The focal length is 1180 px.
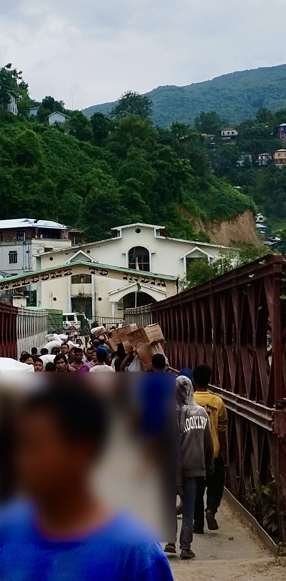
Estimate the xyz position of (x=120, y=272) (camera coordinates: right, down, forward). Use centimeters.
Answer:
(-128, -104, 6732)

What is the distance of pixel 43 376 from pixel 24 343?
34237 millimetres

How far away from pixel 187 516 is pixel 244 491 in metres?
2.69

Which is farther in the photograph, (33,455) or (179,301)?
(179,301)

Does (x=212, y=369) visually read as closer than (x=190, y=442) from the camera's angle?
No

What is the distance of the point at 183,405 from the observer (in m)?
9.68

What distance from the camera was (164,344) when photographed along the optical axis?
74.5ft

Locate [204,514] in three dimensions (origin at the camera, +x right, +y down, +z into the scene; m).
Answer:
(0.58, 2.15, 11.72)

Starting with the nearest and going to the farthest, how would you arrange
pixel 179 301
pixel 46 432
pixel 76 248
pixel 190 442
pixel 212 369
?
pixel 46 432 < pixel 190 442 < pixel 212 369 < pixel 179 301 < pixel 76 248

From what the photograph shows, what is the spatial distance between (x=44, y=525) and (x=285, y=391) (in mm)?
7171

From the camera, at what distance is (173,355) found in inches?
860

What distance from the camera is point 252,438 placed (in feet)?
38.0

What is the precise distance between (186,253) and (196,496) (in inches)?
2517

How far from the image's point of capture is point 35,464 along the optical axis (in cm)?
263

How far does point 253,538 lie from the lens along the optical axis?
1077 cm

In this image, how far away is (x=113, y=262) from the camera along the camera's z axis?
74.4 metres

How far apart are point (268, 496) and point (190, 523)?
90cm

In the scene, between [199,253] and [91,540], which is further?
[199,253]

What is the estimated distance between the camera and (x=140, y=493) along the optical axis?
2.68 meters

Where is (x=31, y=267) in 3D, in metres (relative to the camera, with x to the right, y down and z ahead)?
(-7.15, -1.50, 75.49)

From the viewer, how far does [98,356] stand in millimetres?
16837

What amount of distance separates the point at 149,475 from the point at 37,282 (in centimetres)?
6547

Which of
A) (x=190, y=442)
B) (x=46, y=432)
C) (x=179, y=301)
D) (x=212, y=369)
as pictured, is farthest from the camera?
(x=179, y=301)
